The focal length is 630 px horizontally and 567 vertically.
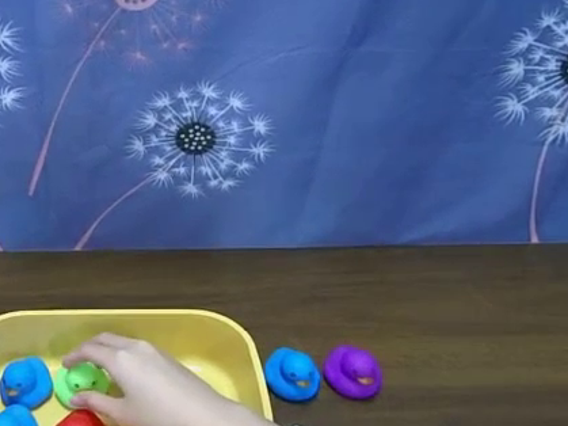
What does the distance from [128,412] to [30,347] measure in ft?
0.484

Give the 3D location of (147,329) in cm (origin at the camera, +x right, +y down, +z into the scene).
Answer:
(-12.3, 12.0, 58.0)

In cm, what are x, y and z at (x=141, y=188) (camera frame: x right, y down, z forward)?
(-14.9, -2.8, 67.0)

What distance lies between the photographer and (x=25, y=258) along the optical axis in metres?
0.702

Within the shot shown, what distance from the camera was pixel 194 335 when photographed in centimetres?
57.9

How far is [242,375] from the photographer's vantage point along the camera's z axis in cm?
56.6

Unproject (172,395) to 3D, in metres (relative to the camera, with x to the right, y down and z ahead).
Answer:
(-0.077, 0.142, 0.447)

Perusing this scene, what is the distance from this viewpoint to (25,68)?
1.748ft

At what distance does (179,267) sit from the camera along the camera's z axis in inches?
28.52

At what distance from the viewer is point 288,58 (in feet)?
1.949

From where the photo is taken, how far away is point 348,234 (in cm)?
78.7

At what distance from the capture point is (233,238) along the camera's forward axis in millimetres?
753

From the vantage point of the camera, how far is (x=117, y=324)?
57.4 centimetres

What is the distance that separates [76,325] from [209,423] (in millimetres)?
189
